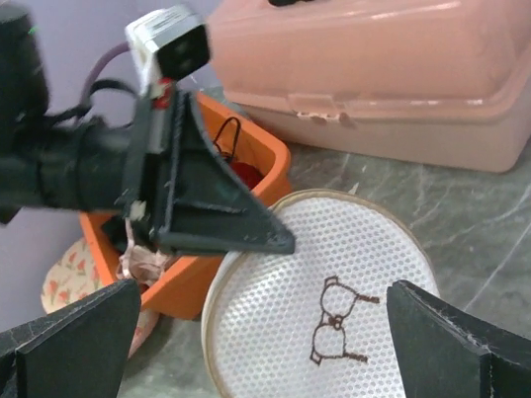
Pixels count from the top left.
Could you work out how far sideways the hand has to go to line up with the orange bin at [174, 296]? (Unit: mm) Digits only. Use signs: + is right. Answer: -121
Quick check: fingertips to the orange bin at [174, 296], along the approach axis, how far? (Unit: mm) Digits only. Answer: 192
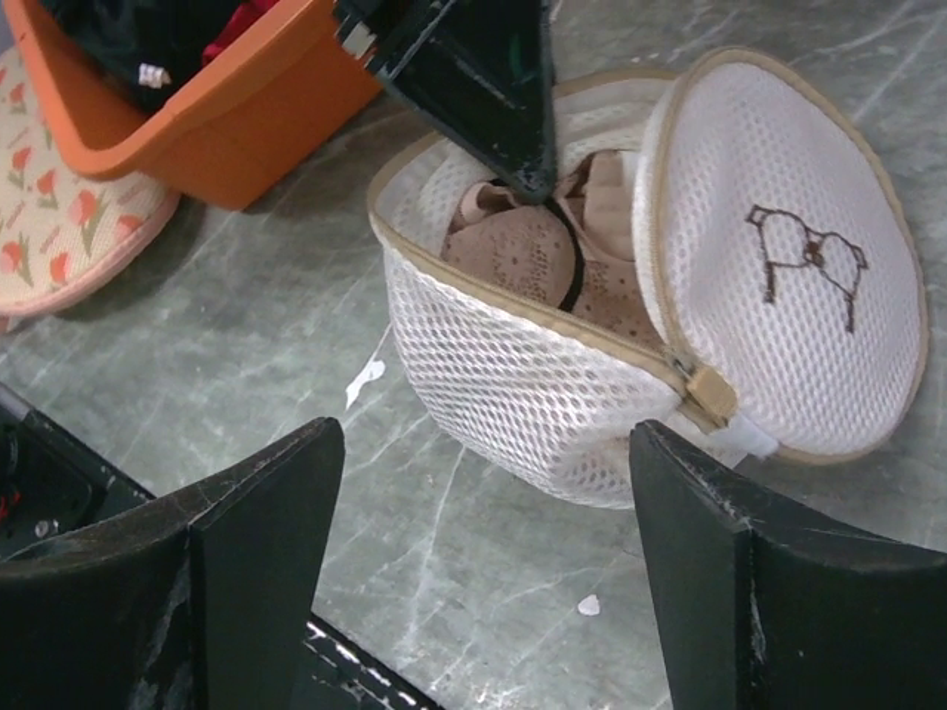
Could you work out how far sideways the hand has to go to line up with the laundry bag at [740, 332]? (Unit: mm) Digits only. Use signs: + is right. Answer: 81
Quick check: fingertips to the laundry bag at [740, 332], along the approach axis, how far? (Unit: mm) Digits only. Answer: 59
